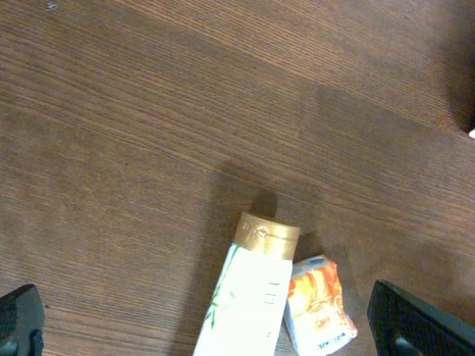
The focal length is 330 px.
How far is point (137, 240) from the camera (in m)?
0.271
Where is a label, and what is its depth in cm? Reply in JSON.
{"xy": [240, 333], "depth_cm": 24.3}
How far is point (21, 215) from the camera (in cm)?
25.5
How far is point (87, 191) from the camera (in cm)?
26.3
